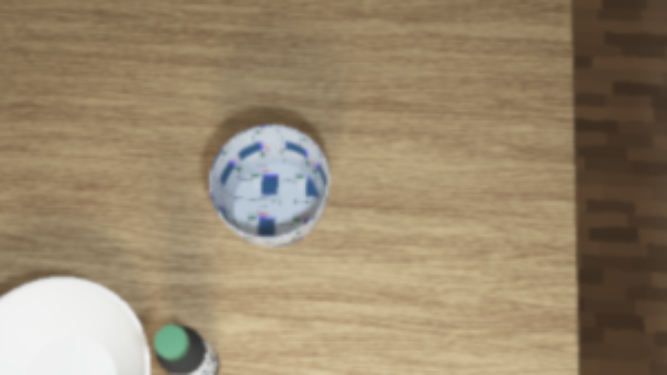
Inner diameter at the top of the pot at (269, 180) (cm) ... 12.2
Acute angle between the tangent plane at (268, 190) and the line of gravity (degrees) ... 90
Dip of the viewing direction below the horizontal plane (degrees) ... 71
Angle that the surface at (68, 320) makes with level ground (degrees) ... 49
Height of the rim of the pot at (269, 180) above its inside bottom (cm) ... 7.9
